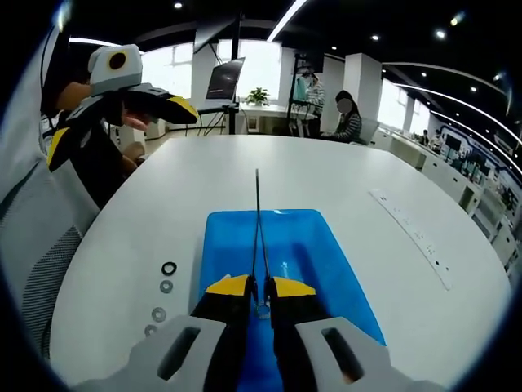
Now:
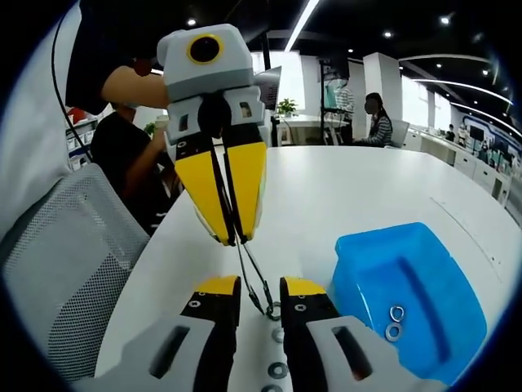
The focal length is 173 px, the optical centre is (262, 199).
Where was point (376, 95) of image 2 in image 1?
[346, 93]
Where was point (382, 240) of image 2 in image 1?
[263, 221]
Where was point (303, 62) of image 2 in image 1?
[283, 53]
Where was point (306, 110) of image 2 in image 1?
[278, 100]
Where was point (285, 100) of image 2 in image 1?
[258, 89]
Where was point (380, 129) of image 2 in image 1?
[350, 125]
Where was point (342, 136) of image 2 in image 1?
[309, 129]
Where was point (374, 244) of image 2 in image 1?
[253, 224]
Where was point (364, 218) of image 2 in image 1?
[275, 203]
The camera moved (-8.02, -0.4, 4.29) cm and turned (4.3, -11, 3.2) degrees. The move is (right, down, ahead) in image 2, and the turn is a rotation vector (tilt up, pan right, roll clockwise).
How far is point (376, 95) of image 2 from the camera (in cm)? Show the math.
In image 1: (346, 93)
Lens distortion: too large to triangulate
Estimated depth ≈ 137.3 cm
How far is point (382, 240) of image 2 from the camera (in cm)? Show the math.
In image 1: (263, 221)
Lens distortion: too large to triangulate
Estimated depth ≈ 13.5 cm
